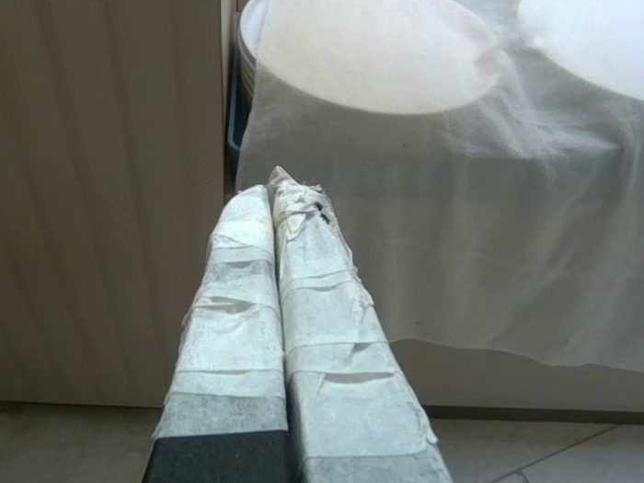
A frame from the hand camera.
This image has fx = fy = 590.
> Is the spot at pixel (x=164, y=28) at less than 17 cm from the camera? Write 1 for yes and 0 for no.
0
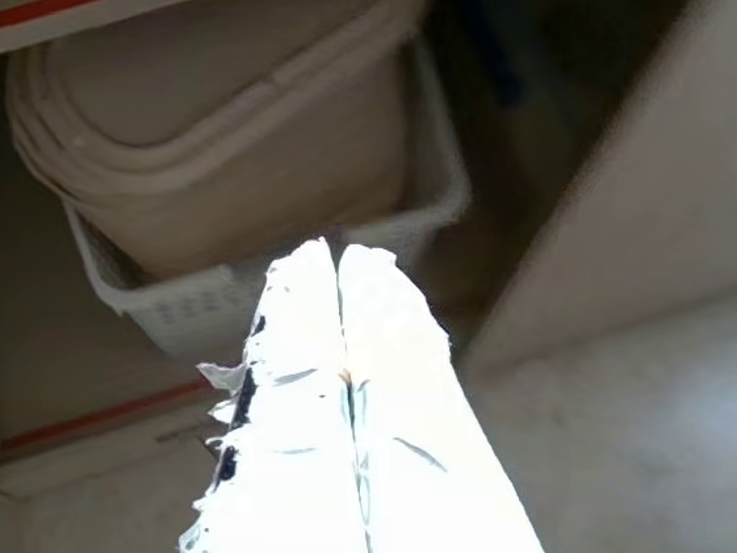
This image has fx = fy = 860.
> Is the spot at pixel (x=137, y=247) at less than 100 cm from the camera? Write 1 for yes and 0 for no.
1
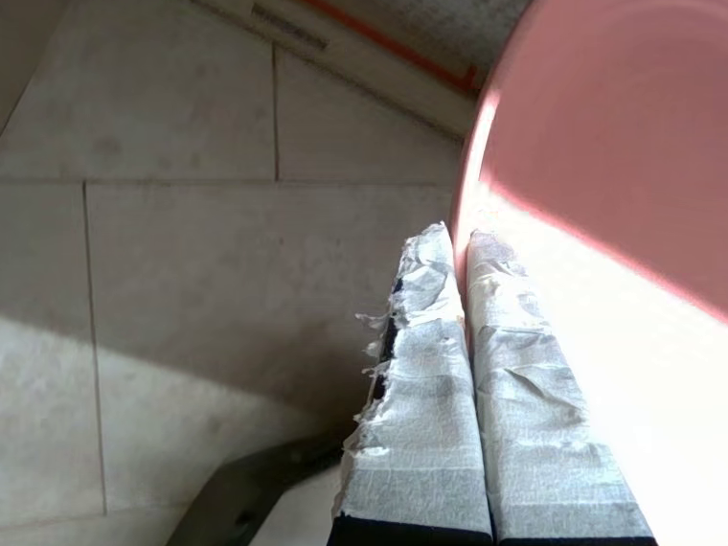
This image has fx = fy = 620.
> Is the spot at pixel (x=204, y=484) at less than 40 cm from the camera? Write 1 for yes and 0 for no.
0
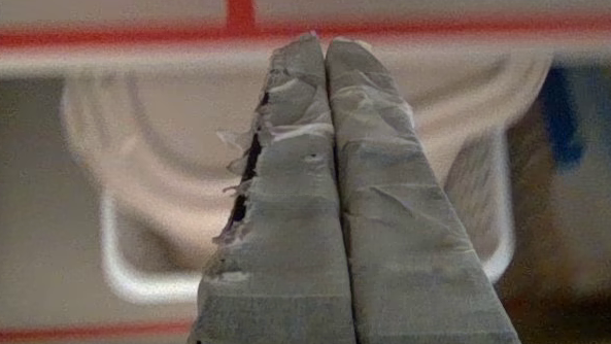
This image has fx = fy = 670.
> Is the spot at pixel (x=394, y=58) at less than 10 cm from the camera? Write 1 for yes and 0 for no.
0
